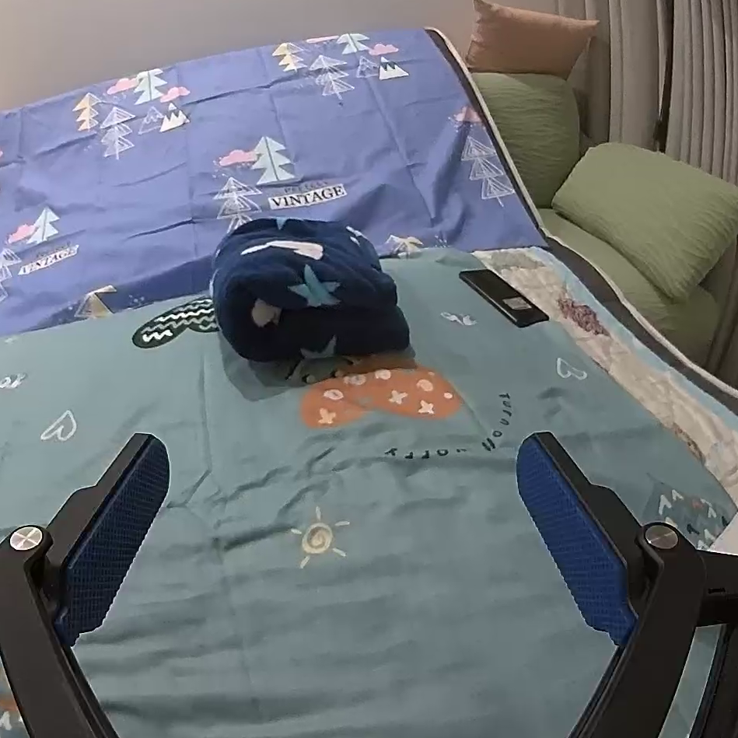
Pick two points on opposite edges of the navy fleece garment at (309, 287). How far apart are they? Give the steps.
Physical size ≈ 18.6 cm
Opposite edges: (212, 293), (394, 282)
Size in the image = √((394 − 212)² + (293 − 282)²) = 182 px
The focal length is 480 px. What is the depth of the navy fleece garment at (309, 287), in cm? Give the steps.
Distance from the camera = focal length × physical size ÷ size in the image = 480 × 18.6 ÷ 182 = 49.1 cm
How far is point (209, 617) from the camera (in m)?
0.25
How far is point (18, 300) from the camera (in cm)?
81.3
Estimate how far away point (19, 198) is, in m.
1.04
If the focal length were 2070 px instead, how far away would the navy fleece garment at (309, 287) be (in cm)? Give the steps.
Distance from the camera = focal length × physical size ÷ size in the image = 2070 × 18.6 ÷ 182 = 211.5 cm
